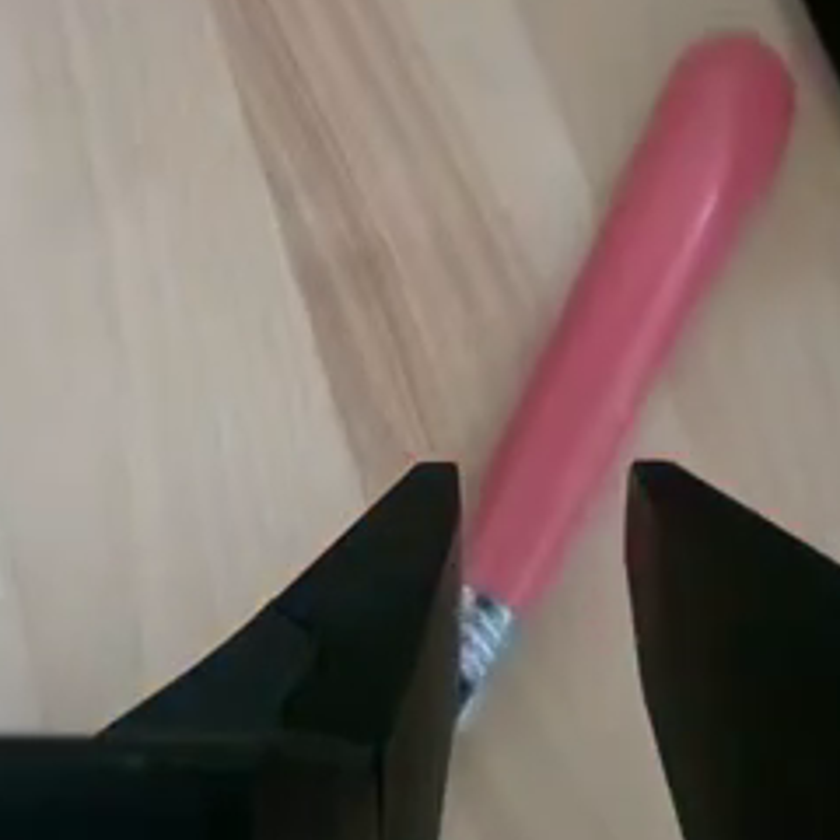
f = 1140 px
For grasp planning: is the width of the pink handle more than 3.9 cm?
No
Please say which way the pink handle must be moved horizontally for it to be centred in this photo.
Left
